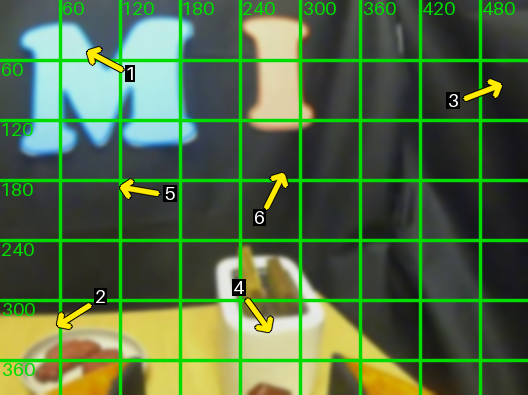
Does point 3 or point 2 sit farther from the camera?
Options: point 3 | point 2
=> point 3
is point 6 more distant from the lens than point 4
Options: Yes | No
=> Yes
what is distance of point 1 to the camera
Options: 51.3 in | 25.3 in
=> 25.3 in
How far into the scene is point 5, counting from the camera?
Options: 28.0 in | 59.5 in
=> 28.0 in
